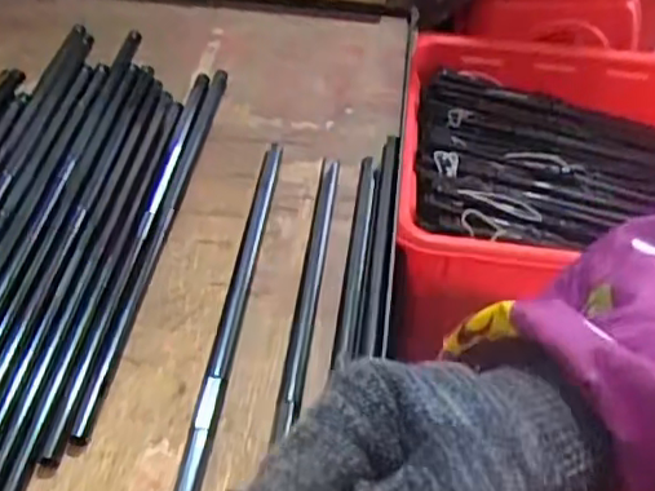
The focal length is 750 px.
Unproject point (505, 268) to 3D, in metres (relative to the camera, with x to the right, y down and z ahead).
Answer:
(0.193, 0.025, 0.822)

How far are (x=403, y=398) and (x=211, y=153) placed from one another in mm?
330

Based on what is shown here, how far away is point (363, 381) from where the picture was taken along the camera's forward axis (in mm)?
230

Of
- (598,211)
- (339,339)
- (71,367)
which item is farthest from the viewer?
(598,211)

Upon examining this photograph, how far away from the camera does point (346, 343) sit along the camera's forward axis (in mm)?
433

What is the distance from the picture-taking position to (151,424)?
0.35 m

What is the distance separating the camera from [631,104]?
119.1cm

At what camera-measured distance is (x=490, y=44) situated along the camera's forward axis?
1.18 m

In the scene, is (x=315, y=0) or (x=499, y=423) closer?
(x=499, y=423)

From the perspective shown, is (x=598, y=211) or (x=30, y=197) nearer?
(x=30, y=197)

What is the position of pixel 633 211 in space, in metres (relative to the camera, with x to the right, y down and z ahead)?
(0.428, -0.048, 1.064)

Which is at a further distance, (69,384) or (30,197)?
(30,197)

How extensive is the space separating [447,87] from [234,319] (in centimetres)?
86.5

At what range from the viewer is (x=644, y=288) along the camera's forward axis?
274 mm

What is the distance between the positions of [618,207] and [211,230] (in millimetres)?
769

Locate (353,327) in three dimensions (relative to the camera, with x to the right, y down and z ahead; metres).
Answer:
(0.015, 0.048, 0.439)

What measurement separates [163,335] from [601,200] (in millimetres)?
822

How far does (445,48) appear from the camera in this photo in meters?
1.19

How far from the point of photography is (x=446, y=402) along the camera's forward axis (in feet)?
0.74

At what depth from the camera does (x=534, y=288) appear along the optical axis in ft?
2.73

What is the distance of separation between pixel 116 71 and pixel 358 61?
197 mm

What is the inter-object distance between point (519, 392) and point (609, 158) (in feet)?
3.19

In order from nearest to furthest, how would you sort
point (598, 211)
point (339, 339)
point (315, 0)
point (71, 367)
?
point (71, 367), point (339, 339), point (315, 0), point (598, 211)
